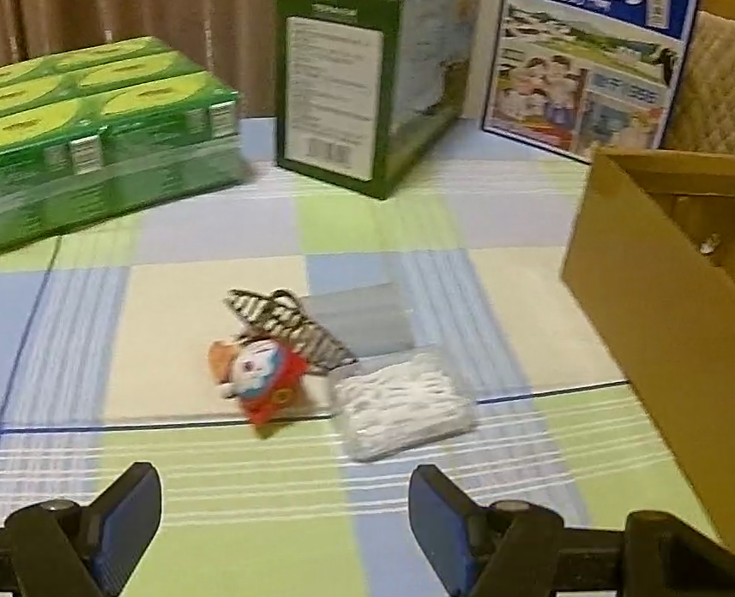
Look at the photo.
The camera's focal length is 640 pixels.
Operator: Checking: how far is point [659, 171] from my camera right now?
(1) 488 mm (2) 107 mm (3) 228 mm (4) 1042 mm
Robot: (1) 488 mm
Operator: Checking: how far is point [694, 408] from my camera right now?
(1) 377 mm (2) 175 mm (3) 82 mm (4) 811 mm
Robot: (1) 377 mm
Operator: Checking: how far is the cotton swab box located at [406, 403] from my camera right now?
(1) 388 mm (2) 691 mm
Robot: (1) 388 mm
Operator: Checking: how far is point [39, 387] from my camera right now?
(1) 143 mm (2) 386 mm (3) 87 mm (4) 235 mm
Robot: (2) 386 mm
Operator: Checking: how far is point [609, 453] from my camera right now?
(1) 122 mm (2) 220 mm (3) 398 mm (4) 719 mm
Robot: (3) 398 mm
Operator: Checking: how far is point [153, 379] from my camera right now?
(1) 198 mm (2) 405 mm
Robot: (2) 405 mm
